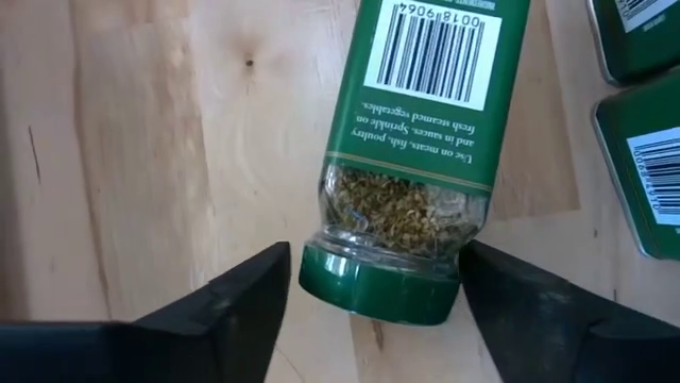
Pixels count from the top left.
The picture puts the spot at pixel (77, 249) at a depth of 12.8 cm.
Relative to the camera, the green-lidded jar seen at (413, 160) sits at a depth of 8.2 cm.
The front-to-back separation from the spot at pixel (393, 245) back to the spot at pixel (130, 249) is 4.5 cm.
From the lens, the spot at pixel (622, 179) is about 11.9 cm away.
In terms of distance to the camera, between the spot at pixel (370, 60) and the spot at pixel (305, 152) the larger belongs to the spot at pixel (305, 152).
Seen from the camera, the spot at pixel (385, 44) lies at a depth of 8.5 cm.
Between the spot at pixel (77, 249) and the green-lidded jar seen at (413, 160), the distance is 12.9 cm.
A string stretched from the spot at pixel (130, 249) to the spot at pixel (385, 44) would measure 11.5 cm.
